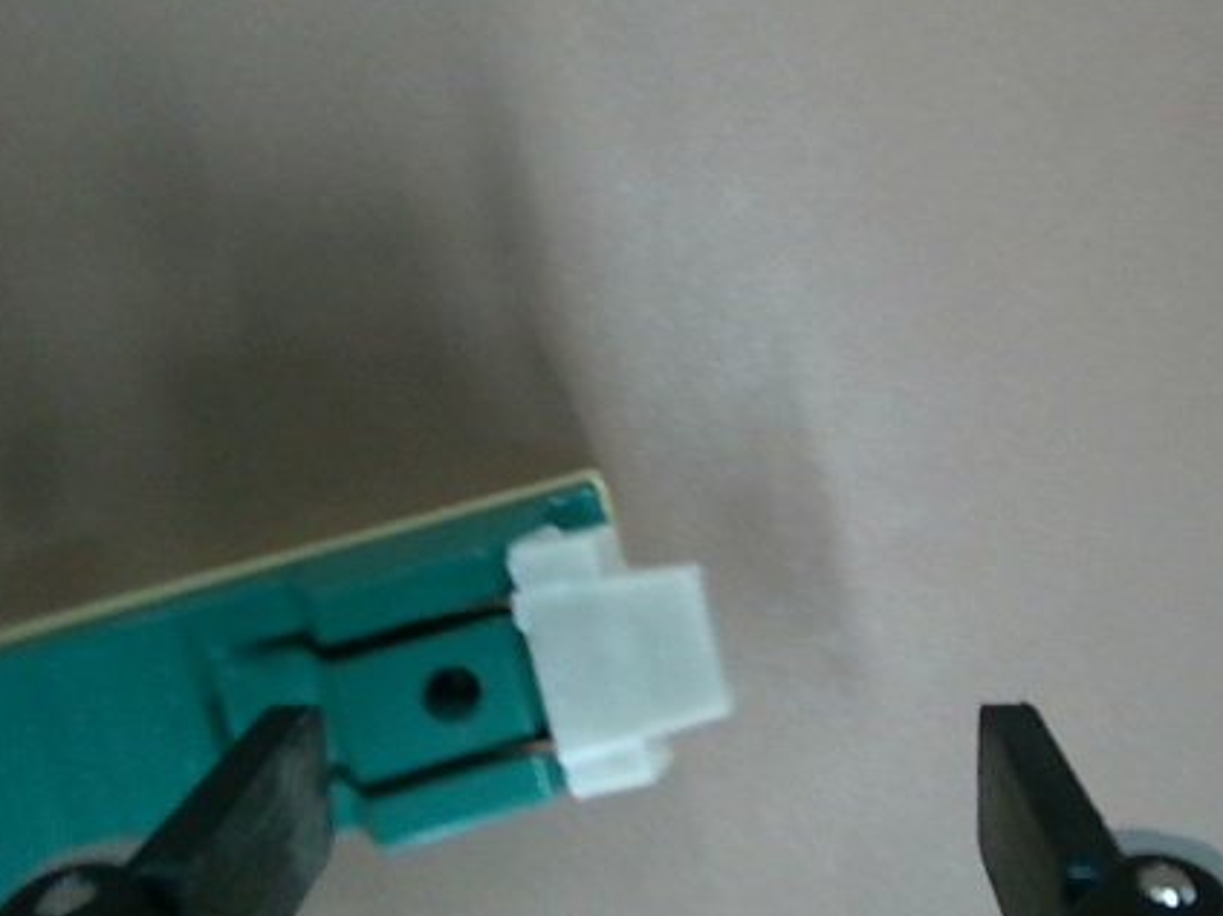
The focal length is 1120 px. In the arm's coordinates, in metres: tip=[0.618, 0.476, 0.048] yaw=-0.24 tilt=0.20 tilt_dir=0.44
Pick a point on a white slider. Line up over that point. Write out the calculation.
White slider: pixel (620, 677)
Spot straight below the gripper: (653, 746)
Error right in the image: about -0.005 m
Error up in the image: about 0.011 m
Image right, in the arm's axes = (cos(yaw), sin(yaw)) = (cos(-0.24), sin(-0.24)) = (0.971, -0.238)
Image up, in the arm's axes = (-sin(yaw), cos(yaw)) = (0.238, 0.971)
Move = error right * image right + error up * image up = -0.005 * (0.971, -0.238) + 0.011 * (0.238, 0.971) = (-0.002, 0.012) m
New position = tip + move = (0.618, 0.476) + (-0.002, 0.012) = (0.616, 0.488) m
Distance to move = sqrt((-0.002)^2 + 0.012^2) = 0.012 m
Lined up to begin with (within 0.02 m)? 0.012 < 0.02, so yes
